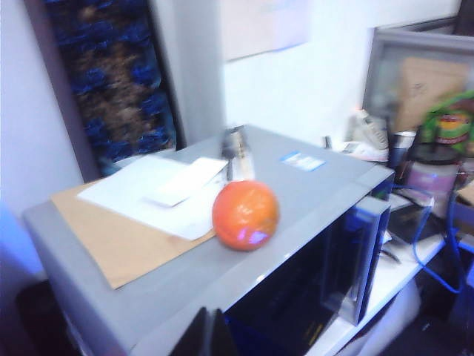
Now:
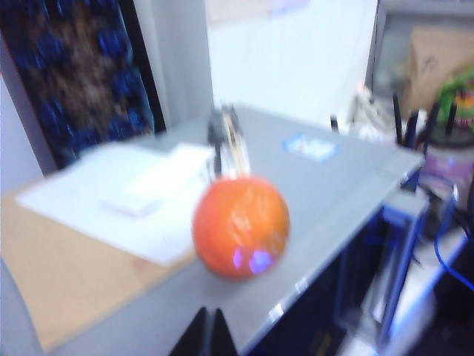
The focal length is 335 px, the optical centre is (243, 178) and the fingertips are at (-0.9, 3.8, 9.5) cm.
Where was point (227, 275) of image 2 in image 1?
[235, 246]
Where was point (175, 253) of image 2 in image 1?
[198, 235]
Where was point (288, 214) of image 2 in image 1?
[278, 207]
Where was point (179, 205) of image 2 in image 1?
[200, 202]
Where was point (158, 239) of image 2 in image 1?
[186, 224]
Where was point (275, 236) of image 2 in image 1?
[268, 221]
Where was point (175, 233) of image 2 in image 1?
[198, 221]
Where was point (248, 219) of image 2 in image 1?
[251, 209]
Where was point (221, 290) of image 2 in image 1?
[231, 257]
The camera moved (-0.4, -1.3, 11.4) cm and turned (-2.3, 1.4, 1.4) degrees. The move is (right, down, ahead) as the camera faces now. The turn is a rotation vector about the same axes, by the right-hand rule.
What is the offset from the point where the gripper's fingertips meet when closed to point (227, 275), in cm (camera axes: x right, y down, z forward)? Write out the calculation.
Same point in image 1: (235, 246)
Lens distortion: small
With the camera's turn undone = (235, 246) rotated by (2.3, -1.4, -1.4) degrees = (228, 232)
Shift in y = 232 - 275 = -43 px
Pixels from centre = 232 - 178 = 54 px
Depth = (focal length × move down - pixels from centre × move ahead) / shift = (335 × (-1.3) - 54 × 11.4) / (-43) = (-435.5 - 615.6) / (-43) = -1051.1 / (-43) = 24.4 cm
Right of the camera = (x - centre x) × depth / focal length = (227 - 243) × 24.4 / 335 = -1.2 cm
Down from the camera = (y - centre y) × depth / focal length = (275 - 178) × 24.4 / 335 = 7.1 cm
From the fingertips = (right, down, depth) - fingertips = (-1.2, 7.1, 24.4) - (-0.9, 3.8, 9.5) = (-0.3, 3.3, 14.9) cm
Between the fingers? no
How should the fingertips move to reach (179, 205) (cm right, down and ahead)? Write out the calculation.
Same point in image 1: (200, 202)
Lens distortion: small, but the parallax is too slight for a reliable depth
Estimated depth ≈ 34.2 cm
Right of the camera = (x - centre x) × depth / focal length = (179 - 243) × 34.2 / 335 = -6.5 cm
Down from the camera = (y - centre y) × depth / focal length = (205 - 178) × 34.2 / 335 = 2.8 cm
From the fingertips = (right, down, depth) - fingertips = (-6.5, 2.8, 34.2) - (-0.9, 3.8, 9.5) = (-5.6, -1.0, 24.7) cm
Between the fingers? no
